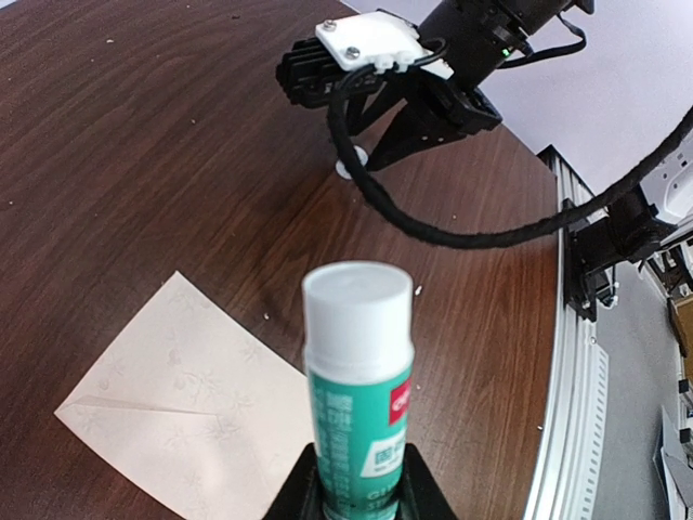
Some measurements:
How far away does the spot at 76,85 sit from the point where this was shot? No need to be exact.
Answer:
I'd say 8 inches.
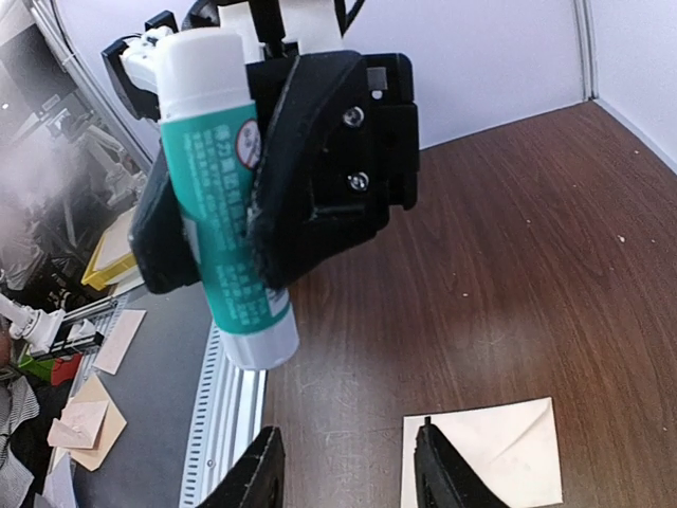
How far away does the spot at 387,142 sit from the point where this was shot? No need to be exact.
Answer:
I'd say 5 inches.
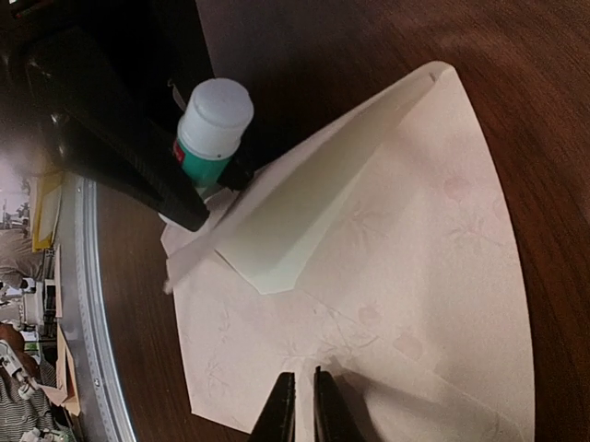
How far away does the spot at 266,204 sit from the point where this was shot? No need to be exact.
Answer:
I'd say 5 inches.
